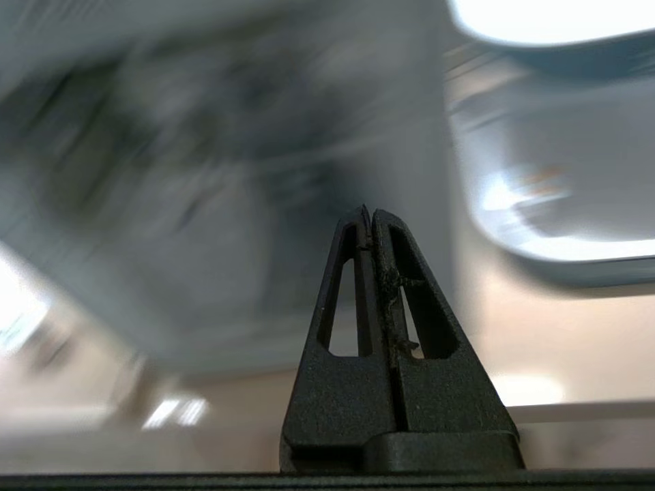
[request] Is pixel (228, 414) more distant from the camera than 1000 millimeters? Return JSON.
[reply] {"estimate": false}
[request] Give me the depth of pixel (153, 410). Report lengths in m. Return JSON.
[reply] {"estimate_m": 0.556}
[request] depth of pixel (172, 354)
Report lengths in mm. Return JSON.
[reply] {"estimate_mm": 545}
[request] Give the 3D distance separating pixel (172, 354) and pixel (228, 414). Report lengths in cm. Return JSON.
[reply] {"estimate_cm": 10.0}
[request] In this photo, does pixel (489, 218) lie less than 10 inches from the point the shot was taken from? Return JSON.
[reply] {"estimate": false}
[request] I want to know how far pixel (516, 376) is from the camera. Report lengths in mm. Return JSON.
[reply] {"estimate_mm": 475}
